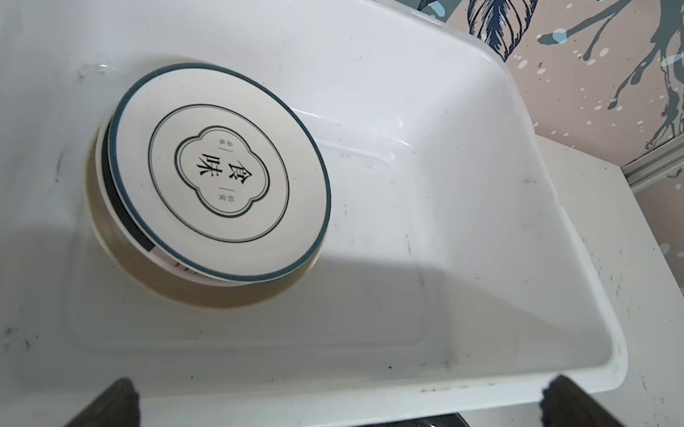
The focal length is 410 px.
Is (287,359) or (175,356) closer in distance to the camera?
(175,356)

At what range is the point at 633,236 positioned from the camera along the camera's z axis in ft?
2.361

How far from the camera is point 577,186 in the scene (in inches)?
27.60

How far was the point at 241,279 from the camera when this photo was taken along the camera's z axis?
0.286 m

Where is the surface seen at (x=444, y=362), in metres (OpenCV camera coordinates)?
(0.097, 0.129, 0.411)

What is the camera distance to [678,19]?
1.828 ft

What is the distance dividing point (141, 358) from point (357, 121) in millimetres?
308

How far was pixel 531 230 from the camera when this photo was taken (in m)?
0.374

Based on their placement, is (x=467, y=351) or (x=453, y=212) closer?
(x=467, y=351)

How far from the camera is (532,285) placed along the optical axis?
0.369m

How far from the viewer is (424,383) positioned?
21.9 cm

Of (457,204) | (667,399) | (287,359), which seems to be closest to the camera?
(287,359)

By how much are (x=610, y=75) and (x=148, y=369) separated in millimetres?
723

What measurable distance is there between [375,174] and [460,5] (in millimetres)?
246

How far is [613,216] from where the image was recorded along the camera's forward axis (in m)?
0.718

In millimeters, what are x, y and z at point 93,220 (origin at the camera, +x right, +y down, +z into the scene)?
(-165, 3, 276)

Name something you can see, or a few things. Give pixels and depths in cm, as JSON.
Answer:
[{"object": "plastic bin", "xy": [238, 12], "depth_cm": 33.8}]

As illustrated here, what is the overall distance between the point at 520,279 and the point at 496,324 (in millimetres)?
47
